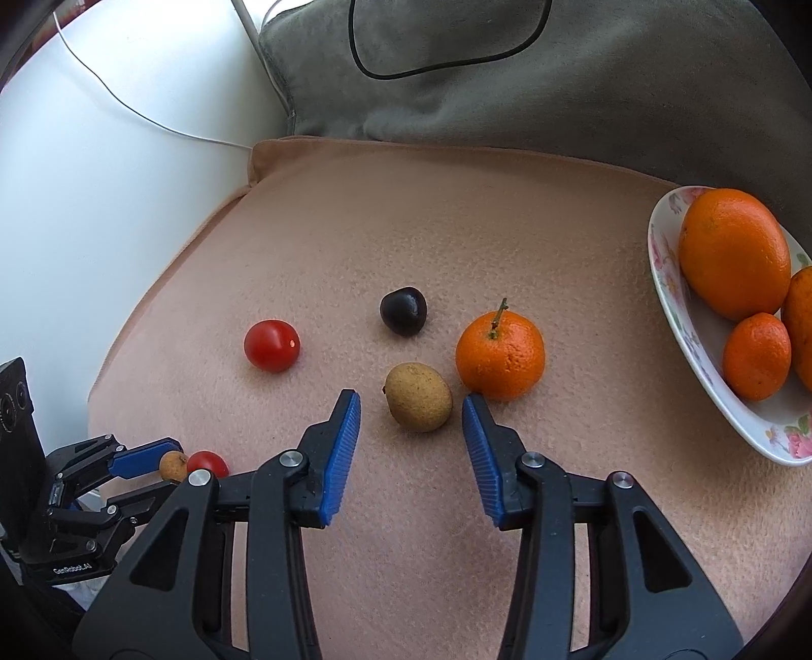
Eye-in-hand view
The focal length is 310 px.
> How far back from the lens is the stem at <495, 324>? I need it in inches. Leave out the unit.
4.6
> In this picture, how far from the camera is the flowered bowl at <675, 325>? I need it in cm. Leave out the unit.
8.9
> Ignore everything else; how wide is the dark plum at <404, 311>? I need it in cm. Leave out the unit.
2.3
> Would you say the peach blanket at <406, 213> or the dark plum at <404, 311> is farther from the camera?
peach blanket
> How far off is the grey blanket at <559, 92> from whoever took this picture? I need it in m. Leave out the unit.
0.141
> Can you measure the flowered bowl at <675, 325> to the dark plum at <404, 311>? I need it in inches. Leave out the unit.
4.9
